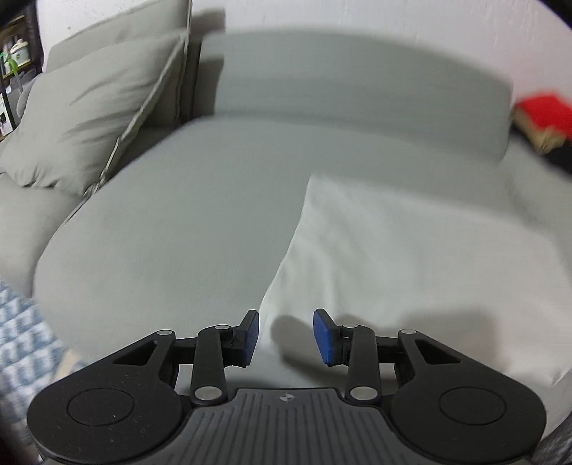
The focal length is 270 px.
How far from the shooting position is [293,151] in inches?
16.69

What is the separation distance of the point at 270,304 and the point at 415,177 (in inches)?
11.82

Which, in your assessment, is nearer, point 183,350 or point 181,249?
point 183,350

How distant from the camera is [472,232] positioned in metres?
0.279

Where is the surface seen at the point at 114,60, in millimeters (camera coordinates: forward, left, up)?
(392, 393, 424)

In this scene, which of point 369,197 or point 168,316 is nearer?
point 168,316

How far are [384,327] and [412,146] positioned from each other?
0.384 meters

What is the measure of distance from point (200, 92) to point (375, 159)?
48.3 cm

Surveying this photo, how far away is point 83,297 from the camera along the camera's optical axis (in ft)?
0.765

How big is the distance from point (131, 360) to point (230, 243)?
0.709 feet

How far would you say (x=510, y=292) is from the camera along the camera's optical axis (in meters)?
0.212

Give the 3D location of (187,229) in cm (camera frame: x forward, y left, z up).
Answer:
(30.2, 11.8, 2.1)

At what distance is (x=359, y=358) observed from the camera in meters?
0.077

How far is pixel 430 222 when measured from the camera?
29.6cm

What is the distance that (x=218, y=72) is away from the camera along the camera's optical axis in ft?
1.789

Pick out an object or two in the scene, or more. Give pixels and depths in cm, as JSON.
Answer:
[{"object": "loose cushion", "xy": [82, 118], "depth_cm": 37.3}, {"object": "grey sofa", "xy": [186, 229], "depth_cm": 30.3}, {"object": "folded cloth", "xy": [411, 257], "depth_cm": 26.0}]

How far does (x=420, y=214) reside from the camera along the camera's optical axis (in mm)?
307

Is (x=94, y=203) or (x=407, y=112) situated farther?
(x=407, y=112)
